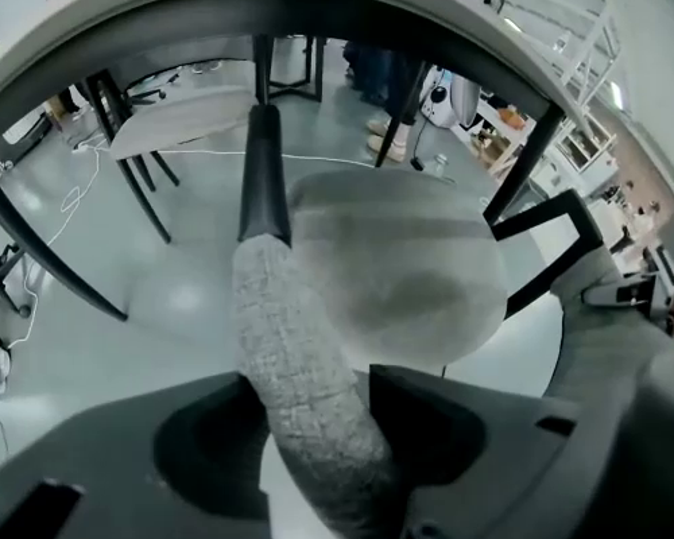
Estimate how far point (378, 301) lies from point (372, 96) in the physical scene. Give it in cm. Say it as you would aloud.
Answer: two hundred sixteen centimetres
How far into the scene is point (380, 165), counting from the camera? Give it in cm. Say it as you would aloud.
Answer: one hundred four centimetres
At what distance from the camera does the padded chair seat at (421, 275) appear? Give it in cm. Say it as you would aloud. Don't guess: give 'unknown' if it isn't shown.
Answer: thirty centimetres
